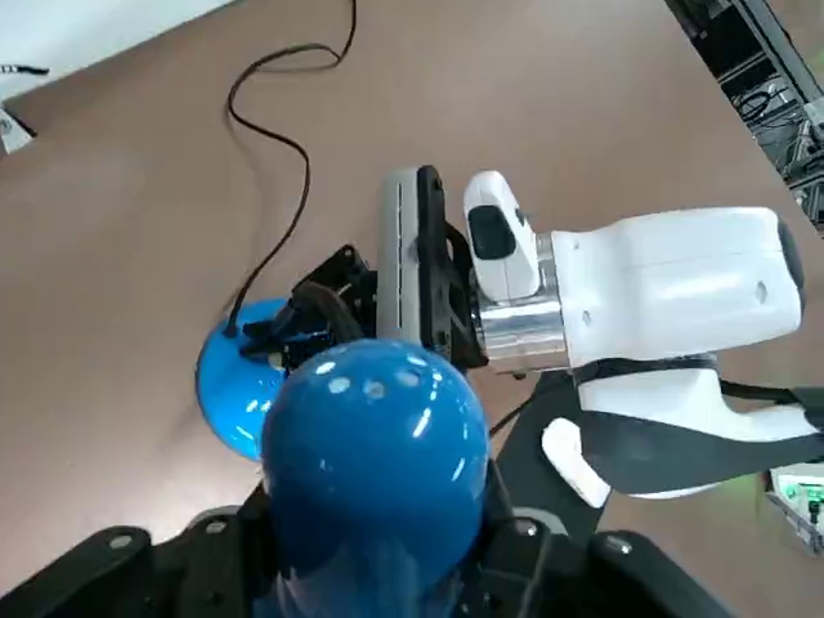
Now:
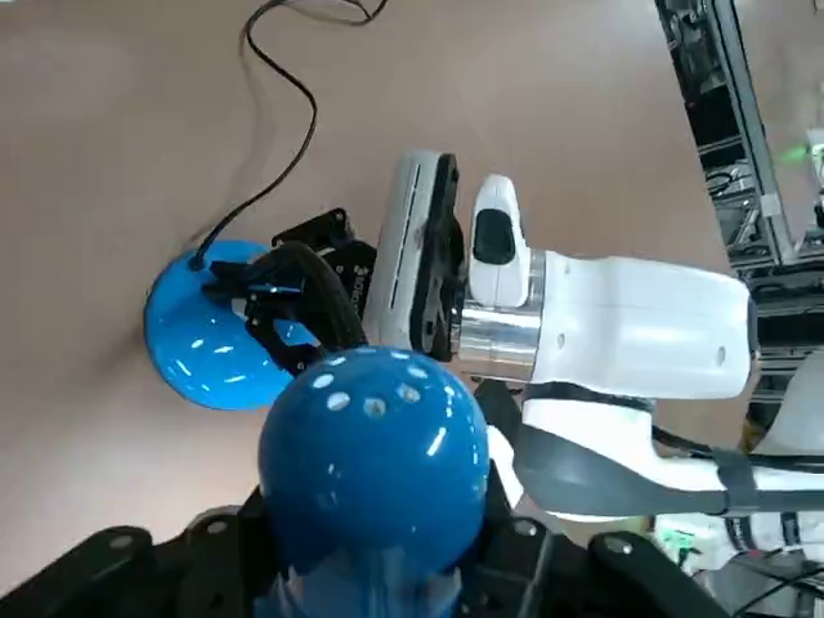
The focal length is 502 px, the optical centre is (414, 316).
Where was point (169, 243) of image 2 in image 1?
[203, 319]
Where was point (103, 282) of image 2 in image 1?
[153, 370]
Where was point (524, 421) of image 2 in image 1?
[582, 408]
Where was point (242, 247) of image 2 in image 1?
[268, 305]
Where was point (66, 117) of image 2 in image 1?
[89, 232]
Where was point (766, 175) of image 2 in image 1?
[806, 82]
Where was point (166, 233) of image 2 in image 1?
[199, 311]
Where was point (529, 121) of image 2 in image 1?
[524, 106]
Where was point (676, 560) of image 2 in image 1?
[808, 515]
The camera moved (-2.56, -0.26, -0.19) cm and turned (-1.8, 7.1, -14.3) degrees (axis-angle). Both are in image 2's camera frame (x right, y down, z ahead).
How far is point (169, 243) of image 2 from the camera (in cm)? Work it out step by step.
Same point in image 1: (203, 319)
Lens distortion: small
Without the rotation = (203, 319) rotated by (1.8, -7.1, 14.3) degrees = (134, 239)
Parallax in x = 134 − 169 = -35 px
Pixels from centre = 134 − 414 = -280 px
Depth = (focal length × move right − pixels from centre × move ahead) ÷ parallax = (502 × (-2.56) − (-280) × (-0.19)) ÷ (-35) = (-1285.12 − 53.2) ÷ (-35) = -1338.32 ÷ (-35) = 38.2 cm
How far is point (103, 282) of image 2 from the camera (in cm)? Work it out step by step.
Same point in image 1: (153, 370)
Lens distortion: small
Without the rotation = (153, 370) rotated by (1.8, -7.1, 14.3) degrees = (65, 279)
Parallax in x = 65 − 103 = -38 px
Pixels from centre = 65 − 414 = -349 px
Depth = (focal length × move right − pixels from centre × move ahead) ÷ parallax = (502 × (-2.56) − (-349) × (-0.19)) ÷ (-38) = (-1285.12 − 66.31) ÷ (-38) = -1351.43 ÷ (-38) = 35.6 cm
